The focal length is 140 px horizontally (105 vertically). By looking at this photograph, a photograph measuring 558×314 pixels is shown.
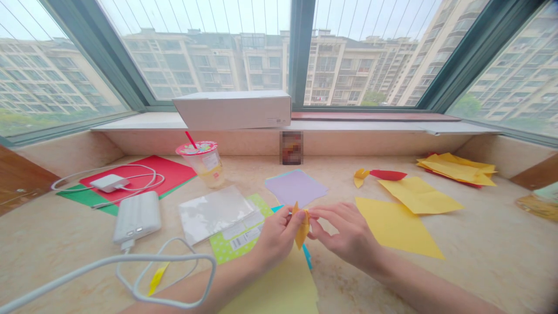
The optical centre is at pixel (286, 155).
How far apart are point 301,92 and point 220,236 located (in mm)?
749

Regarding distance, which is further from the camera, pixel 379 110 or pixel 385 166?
pixel 379 110

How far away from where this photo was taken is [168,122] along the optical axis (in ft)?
1.881

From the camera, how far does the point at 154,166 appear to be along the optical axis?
53.0cm

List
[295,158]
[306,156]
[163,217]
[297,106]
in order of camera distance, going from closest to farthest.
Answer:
1. [163,217]
2. [295,158]
3. [306,156]
4. [297,106]

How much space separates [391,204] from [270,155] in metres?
0.471

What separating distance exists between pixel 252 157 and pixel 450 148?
90.1 cm

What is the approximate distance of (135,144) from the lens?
55.5 cm

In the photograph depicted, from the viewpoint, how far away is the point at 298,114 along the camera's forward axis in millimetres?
733

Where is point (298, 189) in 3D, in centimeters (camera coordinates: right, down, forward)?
(3.8, 14.2, 42.9)

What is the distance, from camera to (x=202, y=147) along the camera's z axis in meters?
0.347

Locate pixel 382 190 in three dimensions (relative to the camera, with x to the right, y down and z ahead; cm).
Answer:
(29.5, 14.5, 42.4)

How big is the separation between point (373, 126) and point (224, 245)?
69.8 centimetres

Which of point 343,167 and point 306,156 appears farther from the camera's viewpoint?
point 306,156

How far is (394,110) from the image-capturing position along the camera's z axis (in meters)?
0.749

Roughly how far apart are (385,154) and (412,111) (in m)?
0.404

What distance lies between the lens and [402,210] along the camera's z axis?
35.8 centimetres

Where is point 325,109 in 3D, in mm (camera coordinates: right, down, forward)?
(210, -318, 743)

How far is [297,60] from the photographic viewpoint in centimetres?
58.5

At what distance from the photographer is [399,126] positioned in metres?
0.577

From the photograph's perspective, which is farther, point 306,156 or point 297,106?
point 297,106

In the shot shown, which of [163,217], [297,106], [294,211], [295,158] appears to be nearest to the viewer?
[294,211]

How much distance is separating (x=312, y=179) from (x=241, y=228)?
27.2 cm
